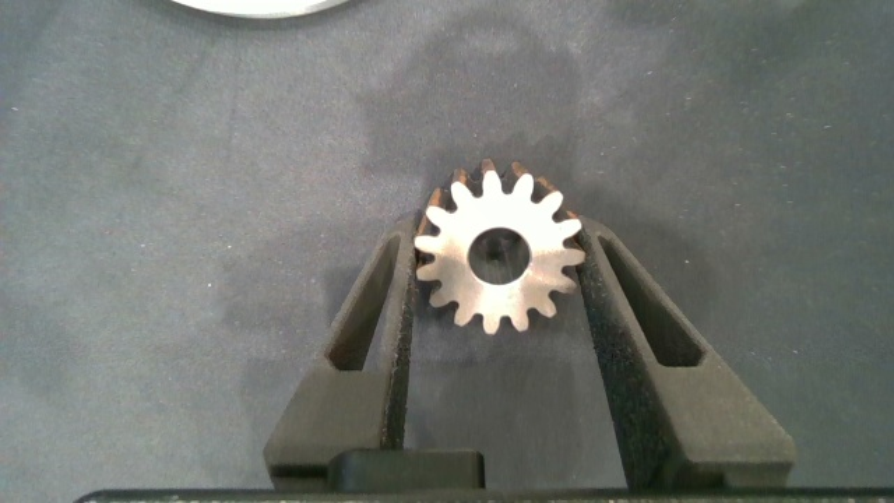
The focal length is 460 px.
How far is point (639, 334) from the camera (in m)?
0.08
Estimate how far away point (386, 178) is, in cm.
13.0
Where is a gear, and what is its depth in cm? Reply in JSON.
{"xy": [504, 211], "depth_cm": 10.3}
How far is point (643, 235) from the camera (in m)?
0.13
